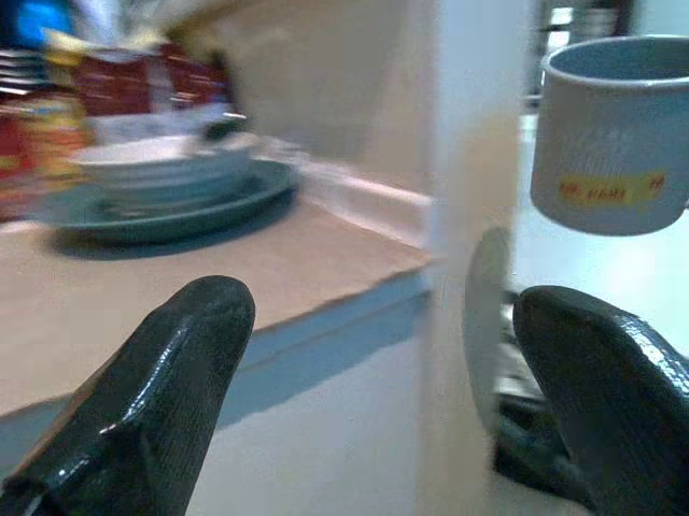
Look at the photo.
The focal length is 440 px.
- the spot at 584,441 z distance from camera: 76 millimeters
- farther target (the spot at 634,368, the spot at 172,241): The spot at 172,241
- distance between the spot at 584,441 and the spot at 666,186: 192 millimeters
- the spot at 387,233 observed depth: 340 millimeters
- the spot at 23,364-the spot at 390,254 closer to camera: The spot at 23,364
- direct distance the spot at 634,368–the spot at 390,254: 240 millimeters
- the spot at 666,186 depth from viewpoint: 214 millimeters
